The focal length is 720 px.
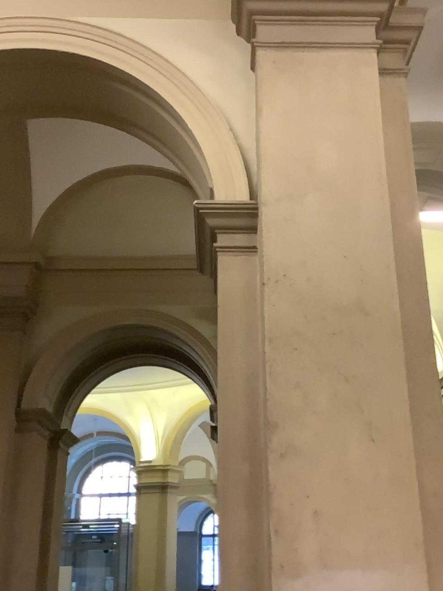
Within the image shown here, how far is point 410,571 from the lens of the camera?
253 cm

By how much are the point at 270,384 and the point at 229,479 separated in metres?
0.39

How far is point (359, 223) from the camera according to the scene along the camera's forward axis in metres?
2.90

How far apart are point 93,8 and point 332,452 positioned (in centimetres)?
243

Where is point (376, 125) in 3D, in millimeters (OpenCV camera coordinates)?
(675, -743, 3083)

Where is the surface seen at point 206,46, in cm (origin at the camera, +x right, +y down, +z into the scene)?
(-8, -121, 346)

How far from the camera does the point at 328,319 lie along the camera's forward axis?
9.09ft

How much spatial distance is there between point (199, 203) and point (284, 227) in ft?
1.52

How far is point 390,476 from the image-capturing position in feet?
8.51

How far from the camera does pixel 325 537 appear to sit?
2.48 meters

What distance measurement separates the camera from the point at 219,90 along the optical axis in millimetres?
3349

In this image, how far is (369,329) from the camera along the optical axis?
108 inches

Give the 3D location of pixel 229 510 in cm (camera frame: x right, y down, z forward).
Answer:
(3, 79, 267)

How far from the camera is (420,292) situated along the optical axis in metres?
3.02

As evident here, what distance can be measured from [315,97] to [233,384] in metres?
1.31

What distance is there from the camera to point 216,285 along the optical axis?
3062mm
